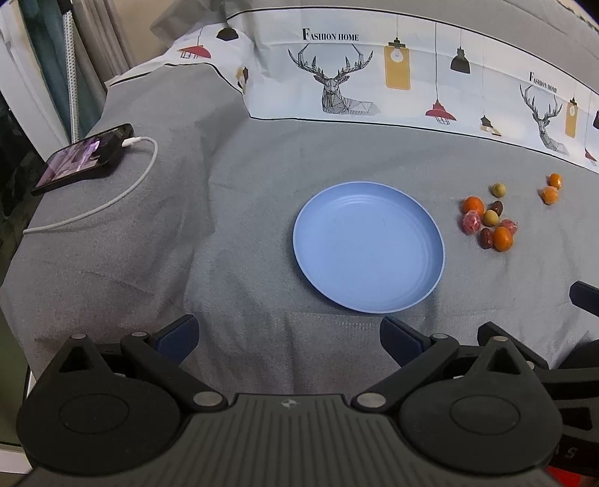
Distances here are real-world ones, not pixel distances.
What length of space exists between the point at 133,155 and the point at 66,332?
0.191 metres

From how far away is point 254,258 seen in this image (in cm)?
35.3

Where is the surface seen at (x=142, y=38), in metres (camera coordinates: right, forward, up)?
(-0.508, 0.639, 0.717)

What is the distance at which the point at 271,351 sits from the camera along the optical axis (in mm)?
288

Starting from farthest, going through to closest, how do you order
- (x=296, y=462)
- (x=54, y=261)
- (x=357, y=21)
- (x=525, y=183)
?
(x=357, y=21)
(x=525, y=183)
(x=54, y=261)
(x=296, y=462)

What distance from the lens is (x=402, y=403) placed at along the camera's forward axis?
6.0 cm

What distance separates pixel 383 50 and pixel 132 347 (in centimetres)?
68.3

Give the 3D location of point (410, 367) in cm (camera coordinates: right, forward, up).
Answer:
(3.6, 7.3, -3.6)

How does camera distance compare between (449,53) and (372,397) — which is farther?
(449,53)

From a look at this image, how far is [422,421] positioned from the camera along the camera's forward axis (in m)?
0.049

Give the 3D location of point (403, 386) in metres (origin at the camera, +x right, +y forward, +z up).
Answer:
(0.030, 0.064, -0.037)

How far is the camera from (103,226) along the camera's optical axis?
21.3cm

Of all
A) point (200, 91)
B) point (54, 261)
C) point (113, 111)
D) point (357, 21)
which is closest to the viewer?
point (54, 261)

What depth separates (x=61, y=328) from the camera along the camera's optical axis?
163 mm

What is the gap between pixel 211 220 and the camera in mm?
370

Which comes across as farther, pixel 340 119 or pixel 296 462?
pixel 340 119

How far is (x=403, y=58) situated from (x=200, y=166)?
0.517 metres

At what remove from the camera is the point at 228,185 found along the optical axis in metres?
0.406

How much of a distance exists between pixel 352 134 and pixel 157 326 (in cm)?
45.3

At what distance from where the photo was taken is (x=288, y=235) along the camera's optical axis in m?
0.370

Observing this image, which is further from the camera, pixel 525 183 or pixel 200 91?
pixel 525 183

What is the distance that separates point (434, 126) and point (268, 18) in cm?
43.1

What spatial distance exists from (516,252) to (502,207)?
0.082m
